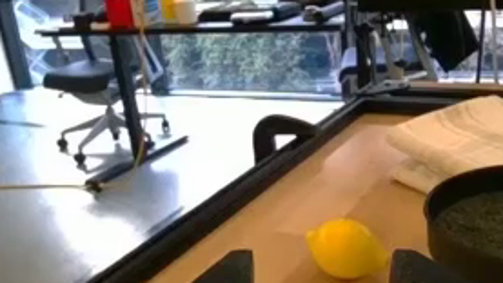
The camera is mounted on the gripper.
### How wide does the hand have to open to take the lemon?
About 4.7 cm.

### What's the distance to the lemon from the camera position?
The lemon sits about 42.1 cm away.

